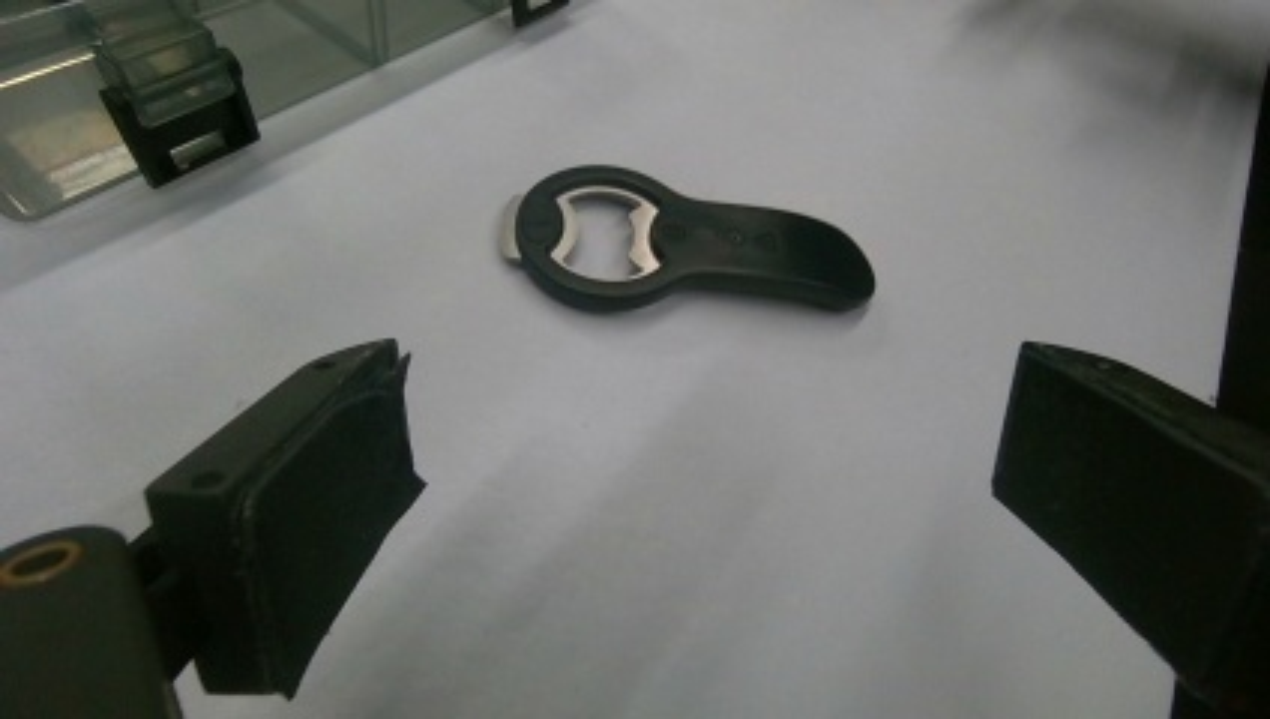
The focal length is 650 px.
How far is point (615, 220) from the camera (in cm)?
17.8
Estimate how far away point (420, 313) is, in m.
0.150
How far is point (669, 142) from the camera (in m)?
0.202
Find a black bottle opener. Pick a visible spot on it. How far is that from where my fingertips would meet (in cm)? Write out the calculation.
Where the fingertips would meet: pixel (690, 403), depth ≈ 11.4 cm
Black bottle opener: pixel (711, 247), depth ≈ 16.7 cm
Ahead = object depth - fingertip depth = 16.7 - 11.4 = 5.3 cm
Right of the fingertips ≈ 1.0 cm
Down from the fingertips ≈ -3.6 cm
Total distance = √(ahead² + right² + down²) = √(5.3² + 1.0² + (-3.6)²) = 6.5 cm
